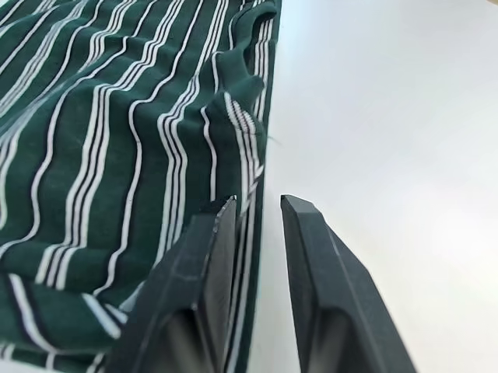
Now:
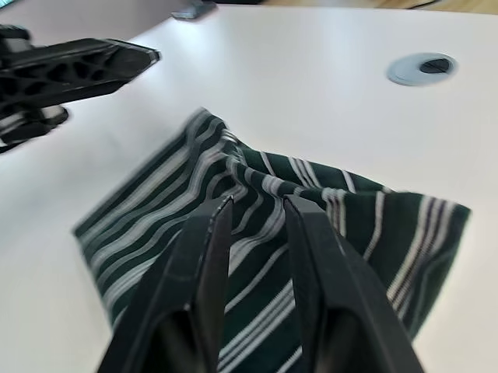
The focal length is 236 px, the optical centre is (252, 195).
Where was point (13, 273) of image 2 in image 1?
out of view
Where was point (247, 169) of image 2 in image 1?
moved
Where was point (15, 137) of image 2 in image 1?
out of view
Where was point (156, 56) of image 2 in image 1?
out of view
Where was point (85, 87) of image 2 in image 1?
out of view
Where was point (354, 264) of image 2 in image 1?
on the gripper
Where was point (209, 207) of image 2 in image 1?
on the gripper
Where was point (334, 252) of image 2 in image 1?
on the gripper
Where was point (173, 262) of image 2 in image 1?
on the gripper
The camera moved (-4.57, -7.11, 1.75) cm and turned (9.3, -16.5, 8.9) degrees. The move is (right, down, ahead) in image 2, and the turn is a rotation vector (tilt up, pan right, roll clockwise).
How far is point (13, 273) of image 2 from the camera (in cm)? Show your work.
Same point in image 1: out of view, so can't triangulate
Depth by eye ≈ 24.4 cm
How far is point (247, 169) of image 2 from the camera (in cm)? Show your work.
Same point in image 1: it moved, so can't triangulate
Depth by eye ≈ 19.8 cm
